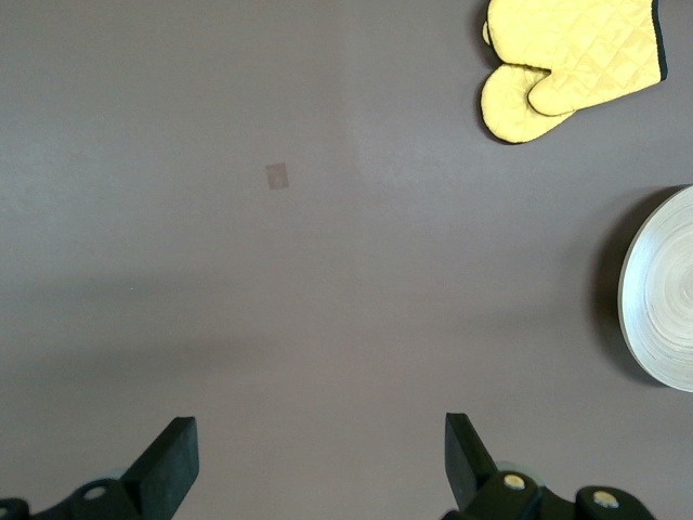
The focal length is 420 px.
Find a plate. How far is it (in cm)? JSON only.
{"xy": [655, 286], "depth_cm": 56.8}
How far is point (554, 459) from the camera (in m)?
0.613
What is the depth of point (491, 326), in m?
0.572
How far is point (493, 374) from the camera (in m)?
0.582
